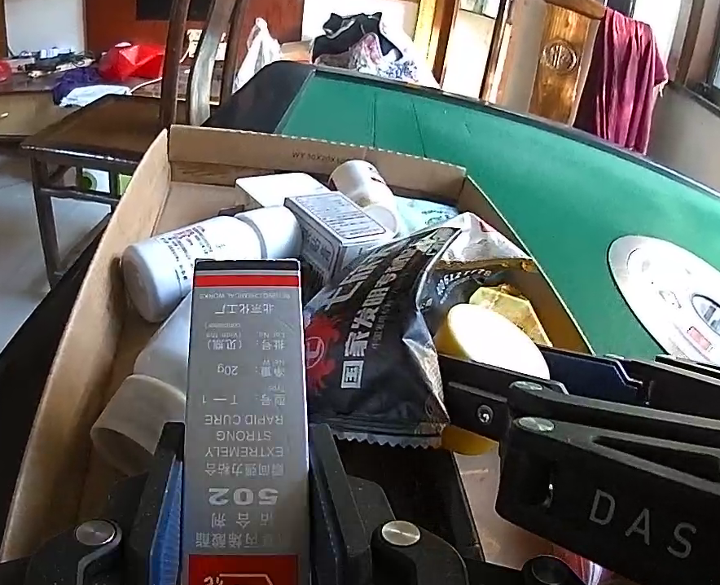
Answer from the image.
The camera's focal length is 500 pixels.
Is the spot at pixel column 256, row 305 out past 0.3 m from the camera? Return a boolean. false
Am I right that the spot at pixel column 205, row 204 is closer to the camera than the grey glue box at column 246, row 442, or not? Return a boolean. false
Guess how far the spot at pixel column 614, row 393 is from the lens. The depth is 0.143 m.
Please tell me the depth of the carton at column 63, row 409 as seen from the camera. Depth: 0.129 m.
Could you check which is nearer to the camera, the spot at pixel column 541, row 288 or the spot at pixel column 630, row 301? Looks like the spot at pixel column 541, row 288.
